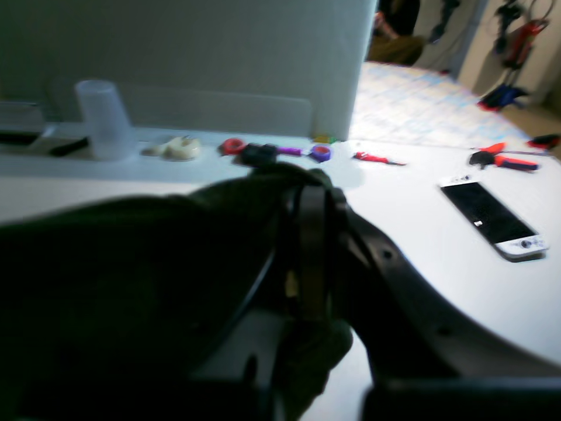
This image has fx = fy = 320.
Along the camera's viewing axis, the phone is 0.627 meters out.
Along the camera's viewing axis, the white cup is 0.576 meters out.
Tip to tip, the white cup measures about 0.146 meters.
